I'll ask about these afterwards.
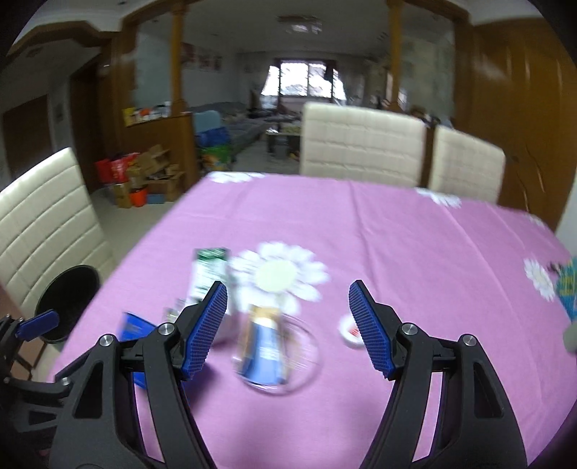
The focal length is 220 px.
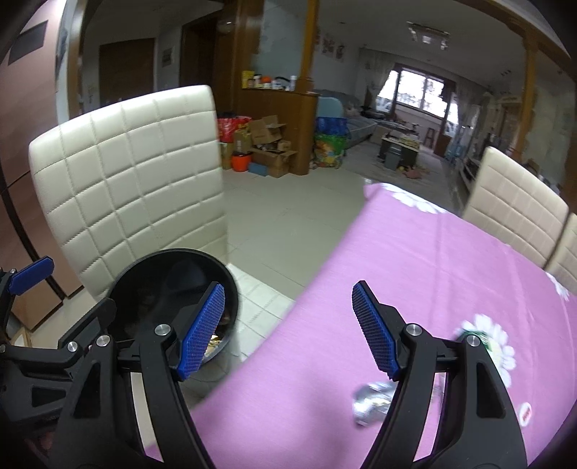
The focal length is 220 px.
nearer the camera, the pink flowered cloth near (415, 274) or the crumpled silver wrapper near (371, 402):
the crumpled silver wrapper
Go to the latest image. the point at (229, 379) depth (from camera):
16 cm
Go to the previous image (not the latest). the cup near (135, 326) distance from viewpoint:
13 cm
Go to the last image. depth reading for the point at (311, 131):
206 cm
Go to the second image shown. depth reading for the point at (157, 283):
35 cm
